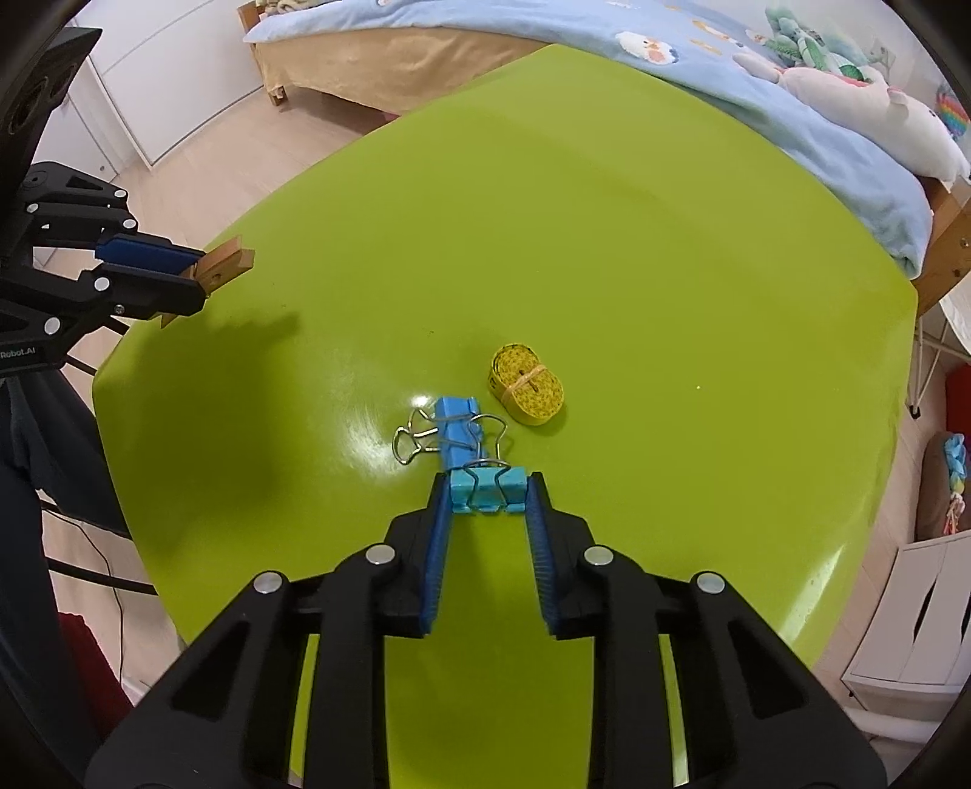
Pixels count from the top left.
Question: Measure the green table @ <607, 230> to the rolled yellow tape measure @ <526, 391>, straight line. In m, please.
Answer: 0.108

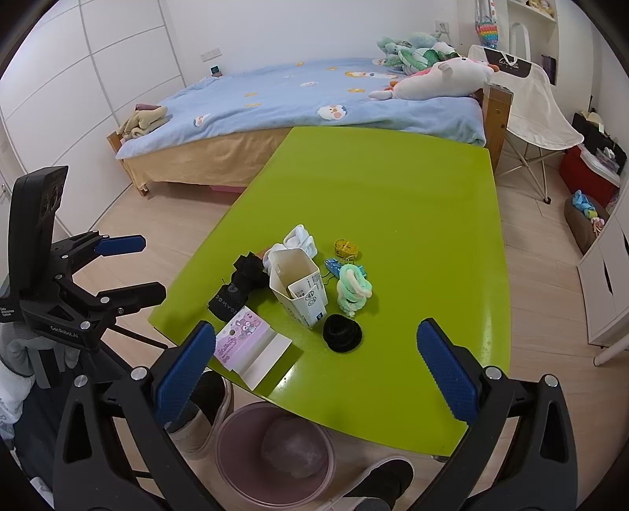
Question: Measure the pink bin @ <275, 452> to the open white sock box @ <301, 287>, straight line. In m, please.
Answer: 0.482

